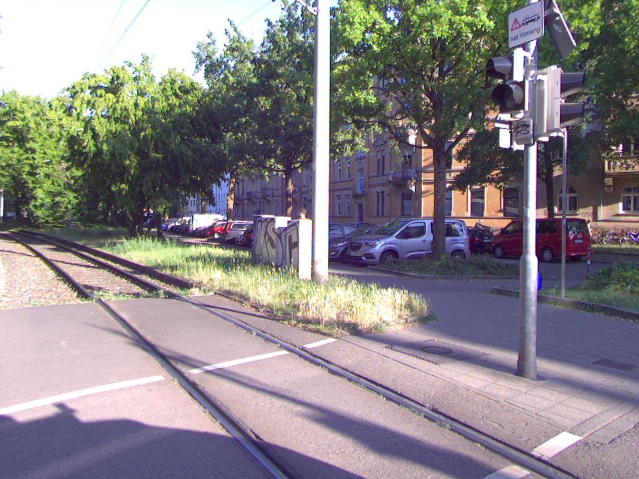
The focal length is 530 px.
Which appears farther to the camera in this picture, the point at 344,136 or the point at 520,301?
the point at 344,136

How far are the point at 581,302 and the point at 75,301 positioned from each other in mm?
8934

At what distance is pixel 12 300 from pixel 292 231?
222 inches

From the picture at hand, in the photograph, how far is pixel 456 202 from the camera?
42851 millimetres

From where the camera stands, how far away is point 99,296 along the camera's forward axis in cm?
985

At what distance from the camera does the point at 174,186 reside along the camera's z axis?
26.9m

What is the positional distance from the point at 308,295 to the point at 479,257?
992cm

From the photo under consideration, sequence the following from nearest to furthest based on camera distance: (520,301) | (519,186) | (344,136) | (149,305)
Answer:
(149,305) < (520,301) < (344,136) < (519,186)

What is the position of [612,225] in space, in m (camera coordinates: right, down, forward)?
(19.66, -0.92, 37.00)

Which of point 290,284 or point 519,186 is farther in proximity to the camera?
point 519,186

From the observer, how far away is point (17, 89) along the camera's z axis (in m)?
48.3

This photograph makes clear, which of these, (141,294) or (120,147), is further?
(120,147)

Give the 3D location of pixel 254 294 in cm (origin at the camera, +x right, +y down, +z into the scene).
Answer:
(-112, 91, 915)

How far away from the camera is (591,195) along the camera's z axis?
37.6m

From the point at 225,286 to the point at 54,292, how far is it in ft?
12.4

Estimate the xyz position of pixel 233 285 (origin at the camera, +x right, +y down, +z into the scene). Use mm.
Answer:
(-1633, 831, 10078)

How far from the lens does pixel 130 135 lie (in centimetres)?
2573

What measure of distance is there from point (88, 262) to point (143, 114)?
11.8 m

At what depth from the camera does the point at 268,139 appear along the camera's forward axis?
26659mm

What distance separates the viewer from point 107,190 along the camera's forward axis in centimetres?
3147

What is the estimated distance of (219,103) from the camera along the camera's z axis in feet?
88.9

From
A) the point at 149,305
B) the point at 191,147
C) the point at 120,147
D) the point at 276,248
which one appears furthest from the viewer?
the point at 191,147

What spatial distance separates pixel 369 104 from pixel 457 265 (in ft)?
21.7
